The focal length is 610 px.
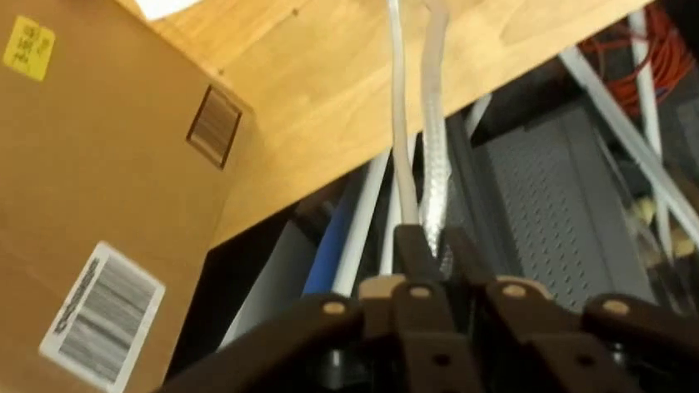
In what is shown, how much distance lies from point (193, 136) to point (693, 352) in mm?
395

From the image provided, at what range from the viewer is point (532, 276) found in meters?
1.147

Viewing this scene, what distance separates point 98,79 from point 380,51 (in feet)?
0.704

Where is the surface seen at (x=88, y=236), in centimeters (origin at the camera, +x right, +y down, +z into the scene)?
(-14.8, 2.3, 34.1)

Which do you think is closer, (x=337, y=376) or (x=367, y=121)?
(x=337, y=376)

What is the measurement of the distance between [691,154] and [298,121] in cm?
144.0

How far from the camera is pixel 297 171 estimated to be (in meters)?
0.578

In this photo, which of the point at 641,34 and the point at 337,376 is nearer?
the point at 337,376

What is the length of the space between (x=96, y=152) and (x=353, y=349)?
0.305 m

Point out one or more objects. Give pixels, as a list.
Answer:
- long thin white rope (435,147)

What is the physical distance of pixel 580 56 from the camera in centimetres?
135.9

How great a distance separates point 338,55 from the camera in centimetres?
49.3

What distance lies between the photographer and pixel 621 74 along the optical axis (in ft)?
4.929

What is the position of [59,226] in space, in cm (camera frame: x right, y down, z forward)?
(-16.0, 1.6, 33.0)

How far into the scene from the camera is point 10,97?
345 mm

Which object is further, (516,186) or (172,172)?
(516,186)

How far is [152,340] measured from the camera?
0.341 metres

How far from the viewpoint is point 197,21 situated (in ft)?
1.574
